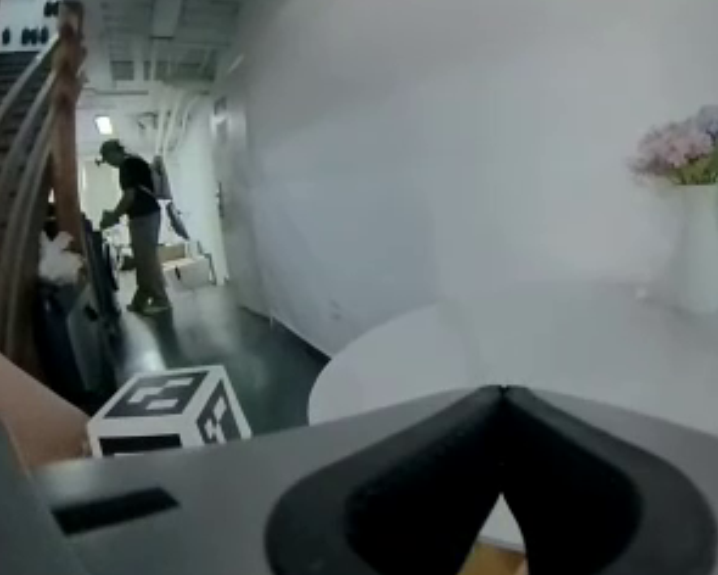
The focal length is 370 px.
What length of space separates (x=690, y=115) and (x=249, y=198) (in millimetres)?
2995

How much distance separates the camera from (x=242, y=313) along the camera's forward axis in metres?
3.661

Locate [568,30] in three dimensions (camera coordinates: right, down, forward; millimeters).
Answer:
(397, -535, 553)

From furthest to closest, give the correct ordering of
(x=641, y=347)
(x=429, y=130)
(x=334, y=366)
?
(x=429, y=130) > (x=334, y=366) > (x=641, y=347)

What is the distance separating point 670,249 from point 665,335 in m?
0.222

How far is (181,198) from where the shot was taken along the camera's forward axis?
4643 millimetres

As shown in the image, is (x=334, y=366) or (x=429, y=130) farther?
(x=429, y=130)

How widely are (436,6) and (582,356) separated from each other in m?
1.028

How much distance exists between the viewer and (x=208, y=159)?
424.2 centimetres

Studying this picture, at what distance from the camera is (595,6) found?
0.483m

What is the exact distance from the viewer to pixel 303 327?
2456 mm

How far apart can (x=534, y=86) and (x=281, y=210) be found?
1892 millimetres

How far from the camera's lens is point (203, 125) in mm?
4302

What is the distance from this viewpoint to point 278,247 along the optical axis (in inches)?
100.06

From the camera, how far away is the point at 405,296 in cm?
132.9

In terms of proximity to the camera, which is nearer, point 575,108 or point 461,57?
point 575,108

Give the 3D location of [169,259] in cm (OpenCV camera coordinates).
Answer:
(-239.3, -27.7, 480.9)

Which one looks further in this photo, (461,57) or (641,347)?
(461,57)

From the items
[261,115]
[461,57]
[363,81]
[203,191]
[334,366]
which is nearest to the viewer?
[334,366]

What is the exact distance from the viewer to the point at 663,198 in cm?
48.6

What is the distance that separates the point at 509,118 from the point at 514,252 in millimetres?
333

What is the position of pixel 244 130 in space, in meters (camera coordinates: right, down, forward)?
(-0.966, -1.185, 2.897)

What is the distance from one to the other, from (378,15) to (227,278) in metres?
3.799
